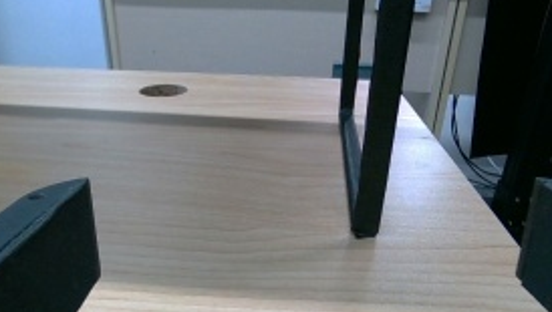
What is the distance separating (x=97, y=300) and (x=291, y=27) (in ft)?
4.560

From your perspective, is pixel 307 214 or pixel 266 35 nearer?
pixel 307 214

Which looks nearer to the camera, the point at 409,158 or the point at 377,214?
the point at 377,214

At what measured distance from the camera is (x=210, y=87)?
0.477 m

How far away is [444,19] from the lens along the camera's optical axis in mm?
1409

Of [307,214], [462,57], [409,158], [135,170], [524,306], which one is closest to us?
[524,306]

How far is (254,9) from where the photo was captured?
1455 millimetres

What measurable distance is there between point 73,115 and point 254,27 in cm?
117.4

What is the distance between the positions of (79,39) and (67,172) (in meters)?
1.433

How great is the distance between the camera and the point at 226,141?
0.336 meters

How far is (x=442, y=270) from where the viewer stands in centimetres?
19.9

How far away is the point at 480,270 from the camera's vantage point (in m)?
0.200

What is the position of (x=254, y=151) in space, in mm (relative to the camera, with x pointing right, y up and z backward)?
(-15, 3, -318)

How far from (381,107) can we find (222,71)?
1.408 metres

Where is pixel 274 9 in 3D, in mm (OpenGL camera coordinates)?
(-4, 484, -1449)

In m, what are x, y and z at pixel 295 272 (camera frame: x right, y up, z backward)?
(0.008, -0.052, -0.194)

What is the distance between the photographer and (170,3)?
147.4 centimetres

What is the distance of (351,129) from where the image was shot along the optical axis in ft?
1.171

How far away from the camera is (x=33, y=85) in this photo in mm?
466

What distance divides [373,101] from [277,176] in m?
0.111

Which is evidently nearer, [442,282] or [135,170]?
[442,282]

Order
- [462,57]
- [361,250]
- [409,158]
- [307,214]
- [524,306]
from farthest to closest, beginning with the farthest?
[462,57] → [409,158] → [307,214] → [361,250] → [524,306]

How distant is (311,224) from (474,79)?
1.428m
